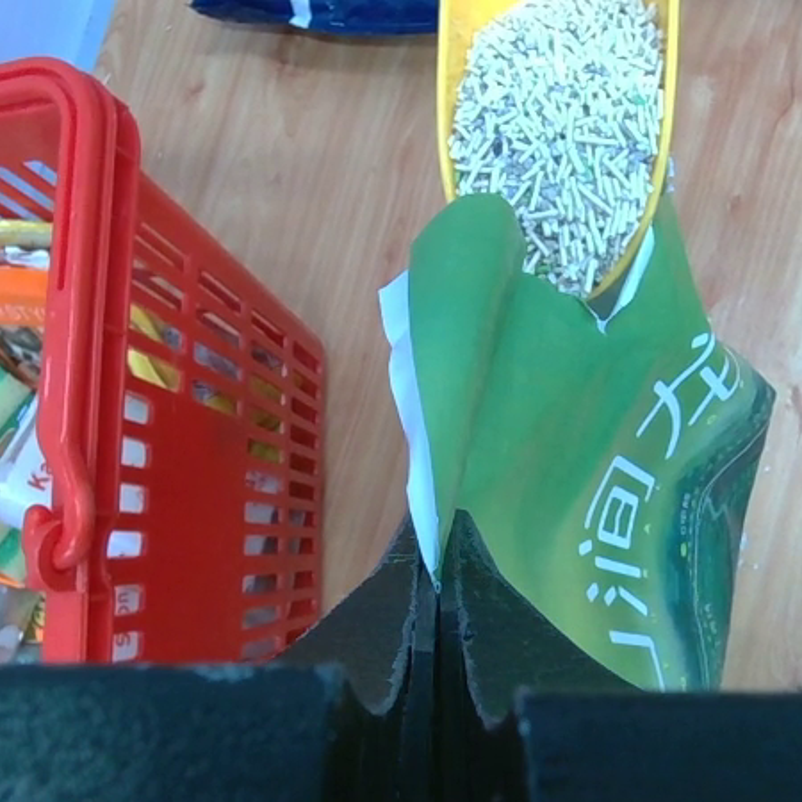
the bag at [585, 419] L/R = right
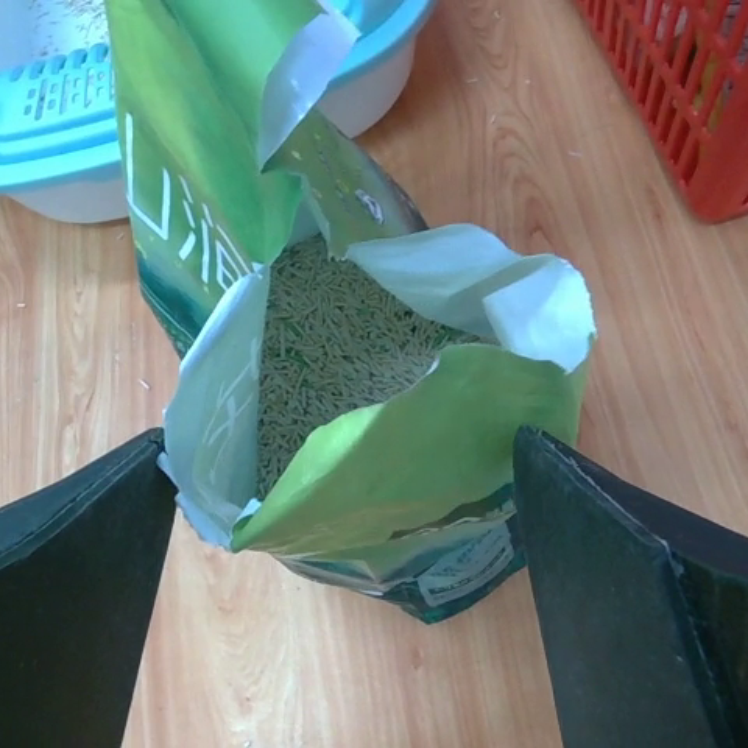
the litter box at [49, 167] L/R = left
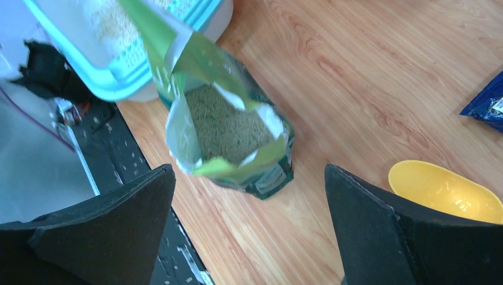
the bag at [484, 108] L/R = right
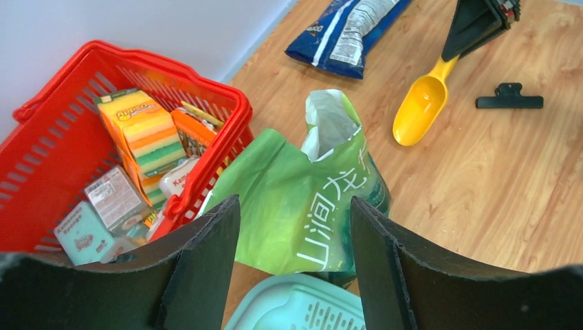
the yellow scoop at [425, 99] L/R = right
